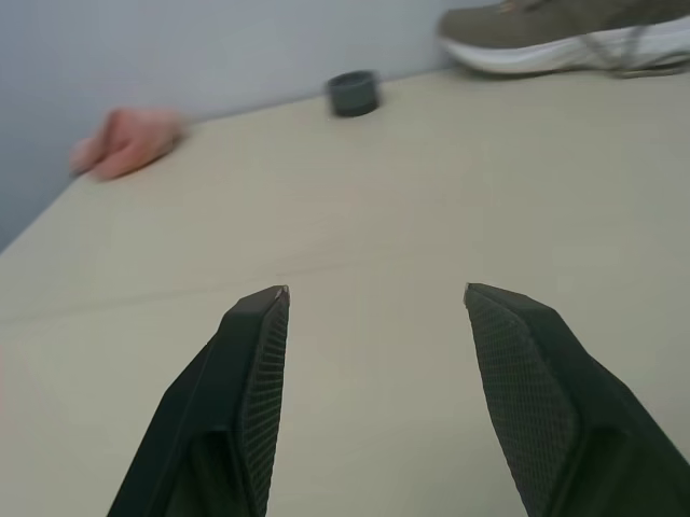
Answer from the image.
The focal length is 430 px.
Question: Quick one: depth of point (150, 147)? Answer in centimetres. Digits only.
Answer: 54.2

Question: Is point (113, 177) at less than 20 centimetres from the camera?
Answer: nope

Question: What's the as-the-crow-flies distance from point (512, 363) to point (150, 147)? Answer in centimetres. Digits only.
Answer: 56.9

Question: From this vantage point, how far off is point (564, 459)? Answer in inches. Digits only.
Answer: 2.4

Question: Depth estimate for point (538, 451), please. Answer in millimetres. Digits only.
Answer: 67

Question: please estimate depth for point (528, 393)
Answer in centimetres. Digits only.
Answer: 7.0

